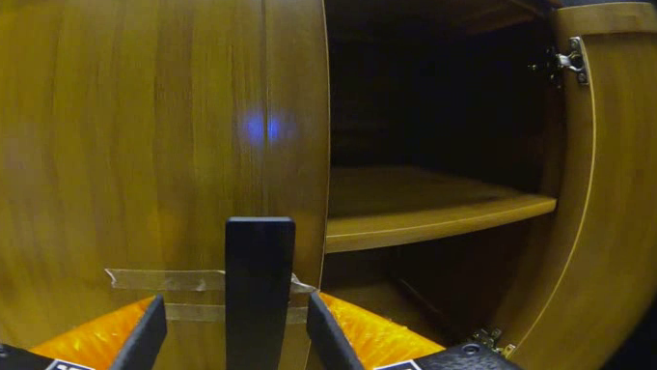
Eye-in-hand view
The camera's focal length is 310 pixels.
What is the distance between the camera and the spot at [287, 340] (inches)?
Depth: 6.6 inches.
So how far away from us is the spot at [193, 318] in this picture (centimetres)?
The camera is 15.2 centimetres from the spot at [193, 318].
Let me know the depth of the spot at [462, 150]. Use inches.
The spot at [462, 150] sits about 15.8 inches away.
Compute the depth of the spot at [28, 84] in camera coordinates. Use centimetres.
9.3 centimetres.
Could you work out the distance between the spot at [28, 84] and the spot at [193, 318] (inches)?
About 7.0 inches apart.
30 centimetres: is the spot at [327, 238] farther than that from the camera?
No.
